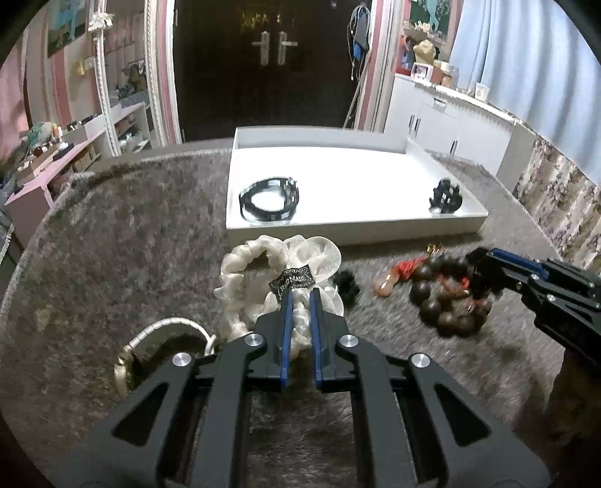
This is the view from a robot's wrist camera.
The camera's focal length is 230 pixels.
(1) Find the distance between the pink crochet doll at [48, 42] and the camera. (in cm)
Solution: I don't see the pink crochet doll anywhere in the frame.
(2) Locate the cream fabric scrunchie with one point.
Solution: [259, 270]
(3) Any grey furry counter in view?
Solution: Yes
